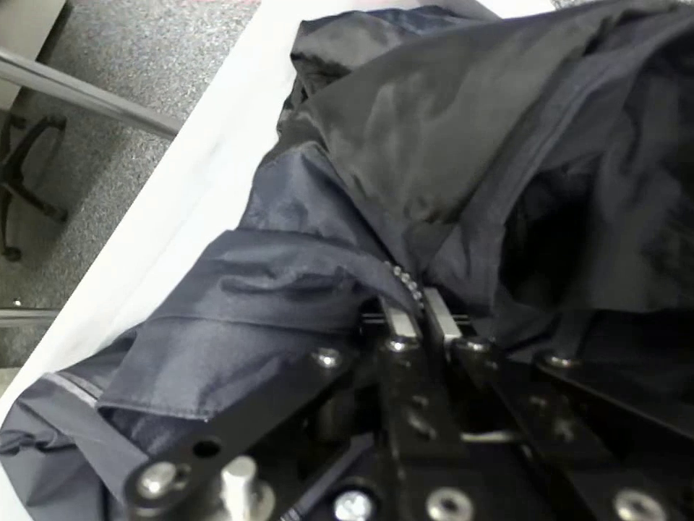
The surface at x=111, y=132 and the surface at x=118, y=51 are 0.3 m apart.
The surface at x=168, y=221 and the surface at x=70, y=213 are 1.7 m apart.
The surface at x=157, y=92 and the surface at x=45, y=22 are 0.8 m apart.
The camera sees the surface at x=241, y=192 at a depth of 0.4 m.
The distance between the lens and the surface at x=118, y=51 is 1.7 m.
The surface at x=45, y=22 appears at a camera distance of 1.9 m.
